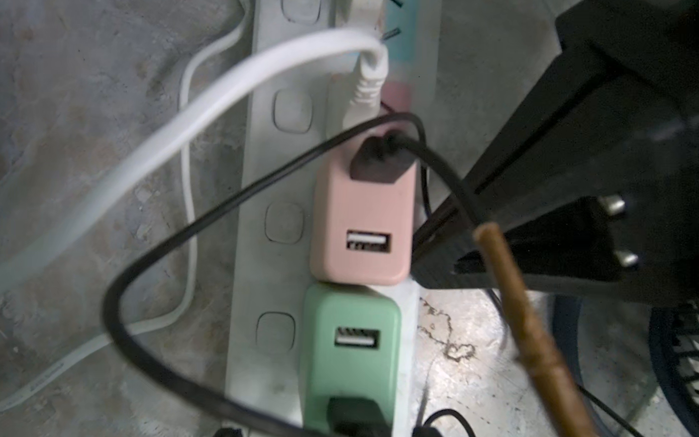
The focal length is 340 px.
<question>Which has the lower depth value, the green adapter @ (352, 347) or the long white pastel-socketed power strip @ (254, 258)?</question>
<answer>The green adapter.</answer>
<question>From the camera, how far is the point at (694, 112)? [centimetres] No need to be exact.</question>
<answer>About 8 cm.</answer>
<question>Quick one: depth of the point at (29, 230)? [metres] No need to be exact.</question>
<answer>About 0.14 m.</answer>
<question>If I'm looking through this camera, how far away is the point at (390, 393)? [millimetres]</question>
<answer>About 91 mm.</answer>
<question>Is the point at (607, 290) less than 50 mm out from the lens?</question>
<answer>Nope.</answer>
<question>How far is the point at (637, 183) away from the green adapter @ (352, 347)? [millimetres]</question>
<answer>About 79 mm.</answer>
